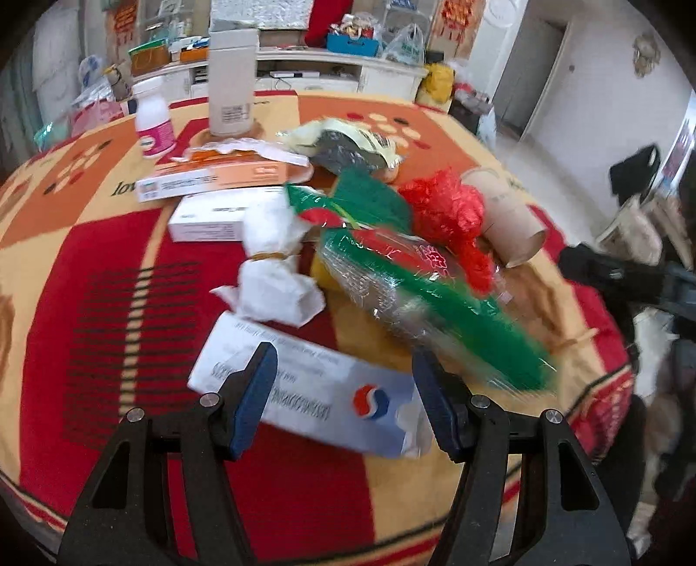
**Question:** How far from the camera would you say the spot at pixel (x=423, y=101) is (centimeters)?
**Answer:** Somewhere near 144.1 centimeters.

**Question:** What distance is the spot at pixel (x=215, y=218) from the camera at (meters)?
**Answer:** That's 0.175 meters.

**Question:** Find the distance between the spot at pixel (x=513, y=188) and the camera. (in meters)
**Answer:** It's about 0.325 meters away.

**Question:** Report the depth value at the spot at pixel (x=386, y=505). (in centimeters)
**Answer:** The spot at pixel (x=386, y=505) sits about 10.3 centimeters away.

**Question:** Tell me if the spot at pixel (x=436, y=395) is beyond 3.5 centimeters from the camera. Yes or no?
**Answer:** Yes

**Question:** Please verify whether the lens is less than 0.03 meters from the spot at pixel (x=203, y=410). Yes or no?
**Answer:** No

